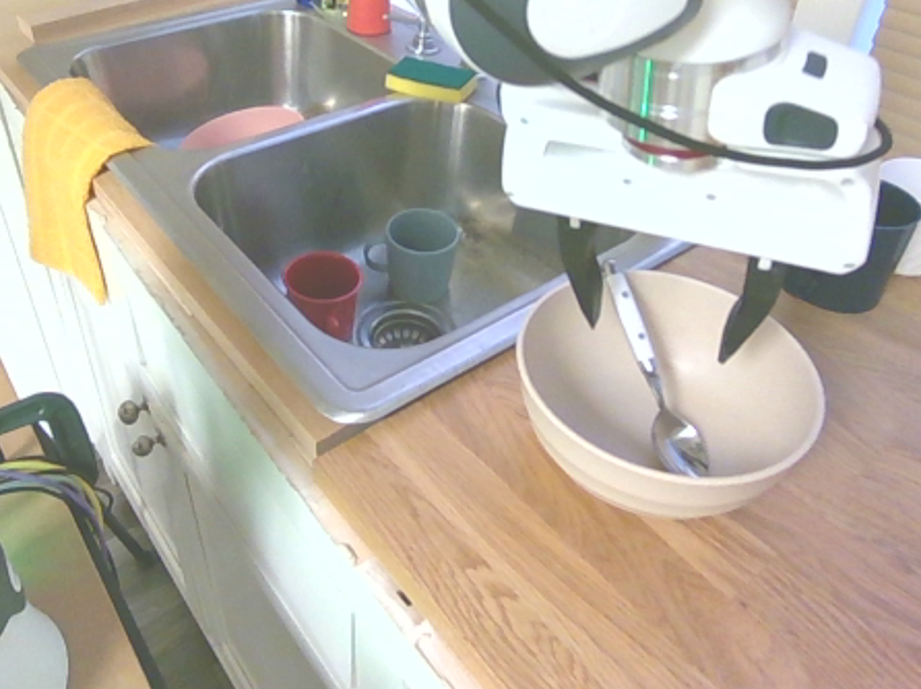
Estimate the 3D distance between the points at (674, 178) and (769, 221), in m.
0.05
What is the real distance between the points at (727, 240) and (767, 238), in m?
0.02
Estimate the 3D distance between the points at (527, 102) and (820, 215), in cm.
15.8
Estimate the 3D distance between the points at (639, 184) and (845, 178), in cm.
10.1
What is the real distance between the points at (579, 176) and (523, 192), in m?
0.04
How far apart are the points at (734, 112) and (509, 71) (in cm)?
11.7
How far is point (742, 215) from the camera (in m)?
0.42
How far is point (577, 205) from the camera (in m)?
0.48
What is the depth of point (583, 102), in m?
0.44
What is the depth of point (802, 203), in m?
0.40
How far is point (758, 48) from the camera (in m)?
0.36
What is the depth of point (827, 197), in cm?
39.3
